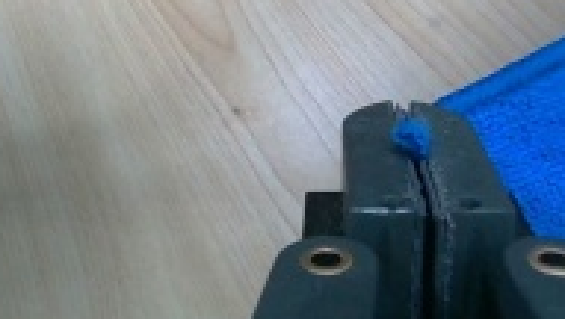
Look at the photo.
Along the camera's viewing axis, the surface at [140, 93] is 8.9 in out.
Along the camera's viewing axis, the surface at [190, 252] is 7.5 in out.
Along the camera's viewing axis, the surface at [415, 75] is 8.6 in out.
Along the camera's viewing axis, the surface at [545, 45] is 8.7 in out.
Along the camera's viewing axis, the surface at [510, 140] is 7.6 in out.
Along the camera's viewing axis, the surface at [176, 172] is 8.2 in out.
